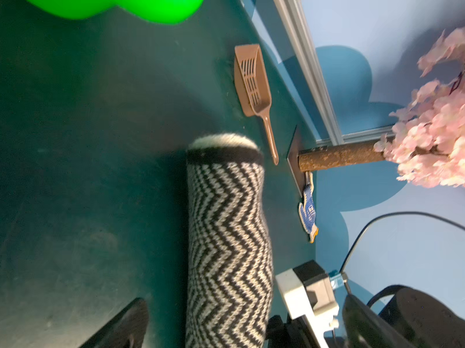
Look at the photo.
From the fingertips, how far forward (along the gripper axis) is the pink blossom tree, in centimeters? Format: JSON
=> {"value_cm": 25.9}
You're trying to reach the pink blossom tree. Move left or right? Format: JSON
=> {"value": "right"}
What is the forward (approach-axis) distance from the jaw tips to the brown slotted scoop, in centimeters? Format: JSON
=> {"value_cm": 30.0}
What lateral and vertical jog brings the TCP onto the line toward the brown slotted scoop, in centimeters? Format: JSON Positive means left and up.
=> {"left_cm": -1.0, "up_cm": 8.7}
